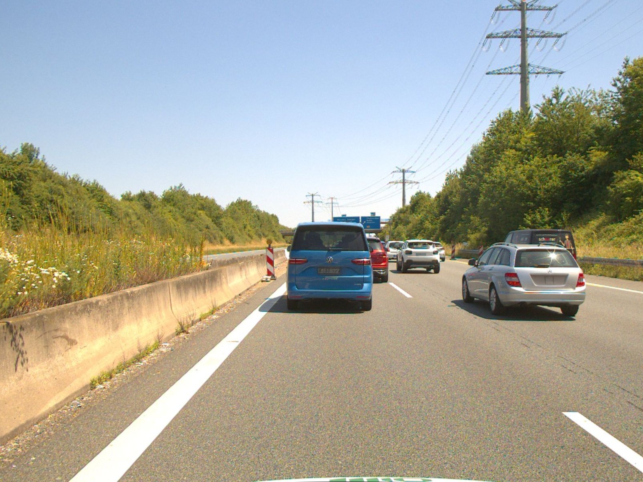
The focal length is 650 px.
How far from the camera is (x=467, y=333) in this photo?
35.0 feet

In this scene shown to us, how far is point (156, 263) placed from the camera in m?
12.3

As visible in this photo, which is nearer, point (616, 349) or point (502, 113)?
point (616, 349)

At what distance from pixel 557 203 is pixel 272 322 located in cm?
4582

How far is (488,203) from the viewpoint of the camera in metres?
63.3

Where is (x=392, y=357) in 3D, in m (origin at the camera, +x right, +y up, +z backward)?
(0.93, -1.45, -8.46)

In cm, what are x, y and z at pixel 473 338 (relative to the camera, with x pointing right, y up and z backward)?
(240, -146, -1016)

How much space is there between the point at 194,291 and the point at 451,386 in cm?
679

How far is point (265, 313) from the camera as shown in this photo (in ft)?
44.3

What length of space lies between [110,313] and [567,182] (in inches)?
1888

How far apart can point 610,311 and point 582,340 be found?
14.6 ft

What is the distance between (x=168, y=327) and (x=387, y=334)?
3447mm

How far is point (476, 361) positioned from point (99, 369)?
4477mm

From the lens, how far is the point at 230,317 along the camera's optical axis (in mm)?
12692

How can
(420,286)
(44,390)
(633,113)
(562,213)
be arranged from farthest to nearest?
1. (562,213)
2. (633,113)
3. (420,286)
4. (44,390)

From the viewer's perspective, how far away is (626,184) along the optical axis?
39409 mm

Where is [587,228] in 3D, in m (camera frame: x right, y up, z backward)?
(17.34, 0.75, -41.61)

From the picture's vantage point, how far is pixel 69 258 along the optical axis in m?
7.53

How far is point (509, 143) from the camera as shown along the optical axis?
71.1 m

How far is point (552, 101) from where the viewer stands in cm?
5942

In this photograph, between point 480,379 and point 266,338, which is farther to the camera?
point 266,338

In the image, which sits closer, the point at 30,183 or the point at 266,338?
the point at 266,338

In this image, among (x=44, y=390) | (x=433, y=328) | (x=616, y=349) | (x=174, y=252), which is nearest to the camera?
(x=44, y=390)
